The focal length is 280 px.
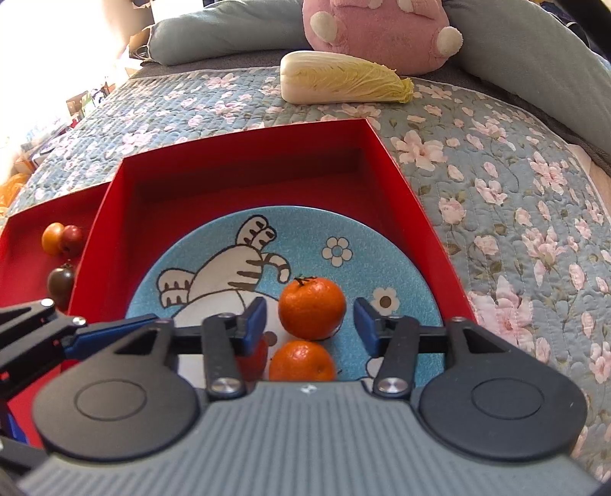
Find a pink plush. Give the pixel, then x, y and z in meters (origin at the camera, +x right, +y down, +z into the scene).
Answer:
(377,30), at (0.119, -0.361, 0.395)

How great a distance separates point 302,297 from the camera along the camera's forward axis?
5.45 inches

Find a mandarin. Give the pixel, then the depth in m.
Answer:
(311, 308), 0.136 m

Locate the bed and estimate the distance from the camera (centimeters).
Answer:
[496,171], 28.6 centimeters

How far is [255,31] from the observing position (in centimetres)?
52.3

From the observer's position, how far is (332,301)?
139 millimetres

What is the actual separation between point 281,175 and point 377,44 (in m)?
0.349

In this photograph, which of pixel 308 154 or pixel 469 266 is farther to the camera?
pixel 308 154

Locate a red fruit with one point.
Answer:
[253,356]

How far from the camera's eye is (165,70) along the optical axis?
0.556 metres

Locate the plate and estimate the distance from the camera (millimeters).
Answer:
(214, 244), 204 millimeters

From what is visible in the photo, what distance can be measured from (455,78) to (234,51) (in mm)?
510

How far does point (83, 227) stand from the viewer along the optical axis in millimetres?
242

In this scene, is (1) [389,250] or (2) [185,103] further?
(2) [185,103]

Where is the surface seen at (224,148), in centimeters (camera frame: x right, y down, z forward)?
(-7.6, -7.6, 23.5)

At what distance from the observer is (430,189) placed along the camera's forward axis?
26.9cm

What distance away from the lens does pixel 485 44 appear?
1.358ft

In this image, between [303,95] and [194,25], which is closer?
[303,95]

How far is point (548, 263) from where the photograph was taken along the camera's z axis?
207mm

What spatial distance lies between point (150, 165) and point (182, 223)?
6.4cm

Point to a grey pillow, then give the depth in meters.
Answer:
[214,34], 0.517 meters

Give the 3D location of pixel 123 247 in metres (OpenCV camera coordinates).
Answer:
(-0.160, 0.011, 0.206)

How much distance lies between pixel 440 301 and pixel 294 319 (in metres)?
0.087
